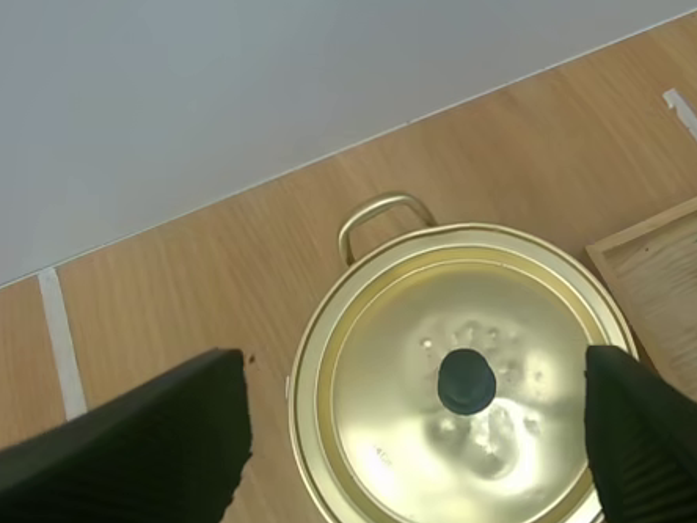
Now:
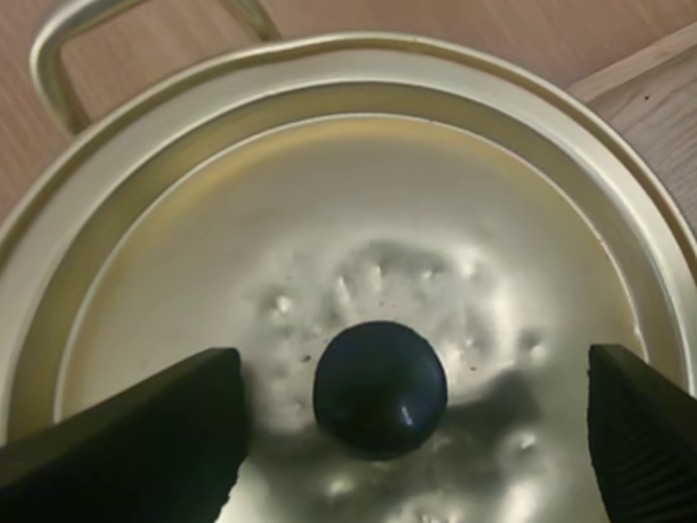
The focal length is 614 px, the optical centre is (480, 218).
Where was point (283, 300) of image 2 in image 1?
[428, 342]
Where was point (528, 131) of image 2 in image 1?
[548, 271]
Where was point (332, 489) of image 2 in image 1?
[442, 426]
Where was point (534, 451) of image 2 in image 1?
[536, 423]
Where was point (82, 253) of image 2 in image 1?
[348, 316]
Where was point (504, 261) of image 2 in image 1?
[530, 333]
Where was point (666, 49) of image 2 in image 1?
[656, 221]
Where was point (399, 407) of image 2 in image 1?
[471, 385]
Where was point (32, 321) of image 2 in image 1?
[328, 342]
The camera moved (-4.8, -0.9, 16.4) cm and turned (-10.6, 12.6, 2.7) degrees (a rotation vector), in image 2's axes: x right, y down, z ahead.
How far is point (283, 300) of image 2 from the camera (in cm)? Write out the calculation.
Same point in image 1: (428, 342)
Lens distortion: small
Without the rotation = (428, 342) rotated by (10.6, -12.6, -2.7) degrees = (293, 235)
Disparity in y = 235 - 300 = -65 px
Pixels from centre = 235 - 218 = 17 px
Depth = (focal length · move down - pixels from centre · move ahead) / disparity = (614 · (-0.9) - 17 · 16.4) / (-65) = (-552.6 - 278.8) / (-65) = -831.4 / (-65) = 12.8 cm
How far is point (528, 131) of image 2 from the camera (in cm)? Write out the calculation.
Same point in image 1: (548, 271)
Lens distortion: small
Without the rotation = (548, 271) rotated by (10.6, -12.6, -2.7) degrees = (412, 157)
Disparity in x = 412 - 528 = -116 px
Pixels from centre = 412 - 480 = -68 px
Depth = (focal length · move right - pixels from centre · move ahead) / disparity = (614 · (-4.8) - (-68) · 16.4) / (-116) = (-2947.2 - (-1115.2)) / (-116) = -1832 / (-116) = 15.8 cm
